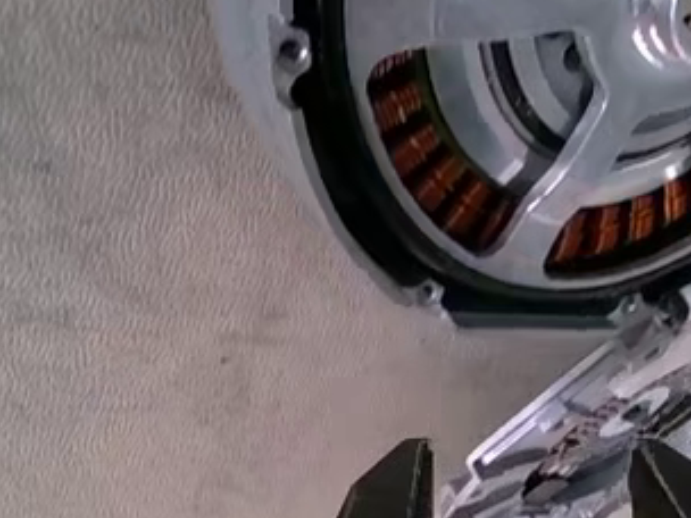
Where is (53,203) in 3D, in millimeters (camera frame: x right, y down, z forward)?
(-35, -6, 112)

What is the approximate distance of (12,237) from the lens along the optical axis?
4.42 inches

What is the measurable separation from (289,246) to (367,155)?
0.127ft

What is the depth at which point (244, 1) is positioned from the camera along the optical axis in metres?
0.084

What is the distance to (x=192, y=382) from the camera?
0.138m

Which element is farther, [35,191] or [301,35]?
[35,191]

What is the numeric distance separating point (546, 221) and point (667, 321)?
4.0cm

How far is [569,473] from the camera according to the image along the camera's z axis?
175 millimetres

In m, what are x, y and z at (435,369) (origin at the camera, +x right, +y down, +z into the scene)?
(0.016, 0.020, 0.160)

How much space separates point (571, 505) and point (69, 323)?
0.110 m

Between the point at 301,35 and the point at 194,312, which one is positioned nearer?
the point at 301,35

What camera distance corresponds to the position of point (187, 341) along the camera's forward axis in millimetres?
134

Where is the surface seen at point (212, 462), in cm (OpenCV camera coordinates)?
(-2.2, 3.4, 14.9)

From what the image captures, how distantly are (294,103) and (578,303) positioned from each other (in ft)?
0.195

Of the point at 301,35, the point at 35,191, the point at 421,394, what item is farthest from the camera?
the point at 421,394

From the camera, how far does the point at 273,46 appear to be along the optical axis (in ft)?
0.270

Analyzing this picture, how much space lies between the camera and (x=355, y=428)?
16.1 cm

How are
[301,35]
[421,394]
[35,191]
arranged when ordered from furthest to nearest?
[421,394] → [35,191] → [301,35]

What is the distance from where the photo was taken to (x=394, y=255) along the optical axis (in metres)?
0.107

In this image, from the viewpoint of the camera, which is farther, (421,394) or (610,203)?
(421,394)

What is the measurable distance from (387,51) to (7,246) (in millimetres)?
54

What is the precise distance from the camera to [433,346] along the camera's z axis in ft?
0.516
